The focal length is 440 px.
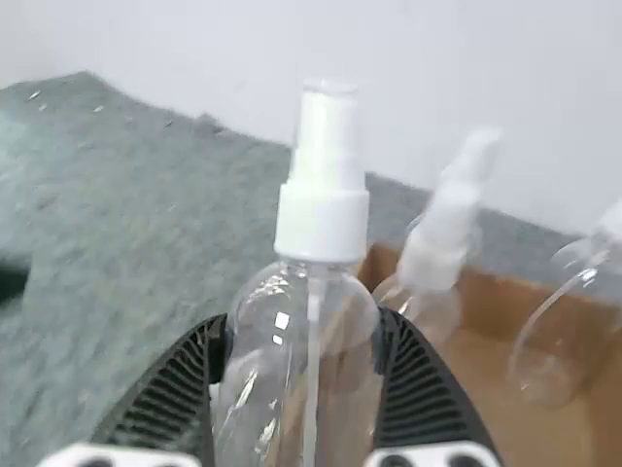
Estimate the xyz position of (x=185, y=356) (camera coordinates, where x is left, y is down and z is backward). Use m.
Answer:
(0.032, 0.029, -0.103)

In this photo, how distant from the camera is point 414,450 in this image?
77mm

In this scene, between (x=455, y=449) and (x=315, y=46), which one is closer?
(x=455, y=449)

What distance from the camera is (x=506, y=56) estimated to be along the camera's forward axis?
38.1cm

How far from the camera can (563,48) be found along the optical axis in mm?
361

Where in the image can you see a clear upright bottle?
(291, 390)

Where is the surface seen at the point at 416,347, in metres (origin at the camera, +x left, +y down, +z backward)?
(-0.024, 0.028, -0.107)

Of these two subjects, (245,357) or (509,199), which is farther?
(509,199)

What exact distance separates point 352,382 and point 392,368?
2.0 cm

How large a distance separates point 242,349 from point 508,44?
1.214ft

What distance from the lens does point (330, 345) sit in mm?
111

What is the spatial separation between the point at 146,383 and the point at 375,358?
58 mm

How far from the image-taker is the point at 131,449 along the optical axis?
76mm

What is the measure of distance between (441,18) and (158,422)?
401 mm

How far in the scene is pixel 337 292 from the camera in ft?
0.36

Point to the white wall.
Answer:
[437,78]

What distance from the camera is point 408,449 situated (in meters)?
0.08

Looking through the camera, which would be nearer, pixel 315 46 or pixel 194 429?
pixel 194 429

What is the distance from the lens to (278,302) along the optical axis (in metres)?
0.11
